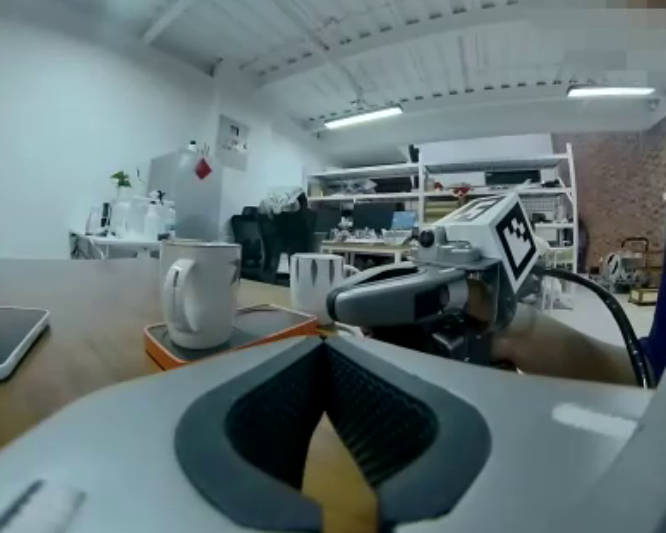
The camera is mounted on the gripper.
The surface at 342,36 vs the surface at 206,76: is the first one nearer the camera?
Yes.
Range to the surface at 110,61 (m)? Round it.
1.5m.
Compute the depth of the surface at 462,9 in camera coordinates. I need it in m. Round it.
1.5m.
